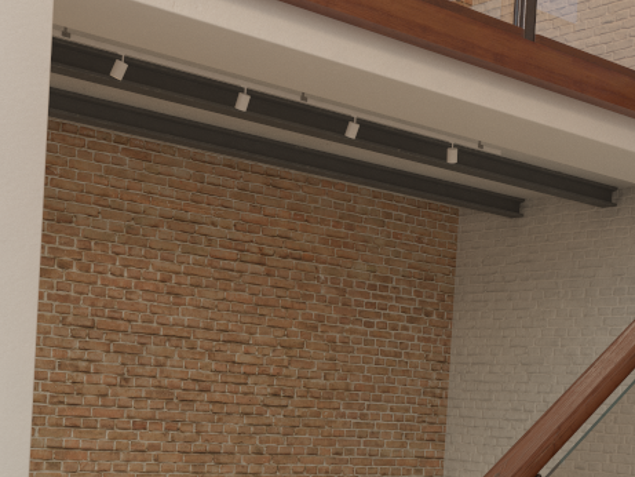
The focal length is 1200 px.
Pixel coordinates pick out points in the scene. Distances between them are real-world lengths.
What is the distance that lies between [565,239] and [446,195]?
3.31 ft

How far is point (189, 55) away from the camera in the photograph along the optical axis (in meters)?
5.81

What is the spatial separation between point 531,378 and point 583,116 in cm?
317

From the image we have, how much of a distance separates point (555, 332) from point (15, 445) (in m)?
5.86

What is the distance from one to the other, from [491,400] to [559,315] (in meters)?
0.95

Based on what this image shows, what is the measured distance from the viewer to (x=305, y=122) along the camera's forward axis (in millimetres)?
7348

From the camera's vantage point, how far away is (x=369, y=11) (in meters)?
5.79

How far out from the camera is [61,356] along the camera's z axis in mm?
7908

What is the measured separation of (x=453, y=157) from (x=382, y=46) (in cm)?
140

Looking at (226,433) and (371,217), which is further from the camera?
(371,217)

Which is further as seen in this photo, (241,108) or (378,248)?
(378,248)

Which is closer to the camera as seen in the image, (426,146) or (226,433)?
(426,146)

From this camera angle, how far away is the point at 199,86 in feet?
22.5

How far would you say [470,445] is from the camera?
32.6ft

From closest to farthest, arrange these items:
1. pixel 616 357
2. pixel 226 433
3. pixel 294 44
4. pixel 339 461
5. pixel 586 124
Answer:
pixel 616 357 < pixel 294 44 < pixel 586 124 < pixel 226 433 < pixel 339 461

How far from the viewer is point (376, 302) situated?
32.0 ft

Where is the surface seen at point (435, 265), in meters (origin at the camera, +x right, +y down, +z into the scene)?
(1.00, 0.24, 10.22)

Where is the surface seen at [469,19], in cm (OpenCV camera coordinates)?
(75, -106, 622)

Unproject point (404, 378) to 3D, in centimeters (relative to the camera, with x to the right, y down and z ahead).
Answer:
(72, 115, 991)

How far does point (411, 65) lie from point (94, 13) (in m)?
1.62

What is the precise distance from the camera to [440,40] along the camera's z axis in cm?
608

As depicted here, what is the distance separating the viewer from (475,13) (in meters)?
6.31

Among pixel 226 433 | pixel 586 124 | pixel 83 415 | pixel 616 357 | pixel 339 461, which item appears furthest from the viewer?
pixel 339 461
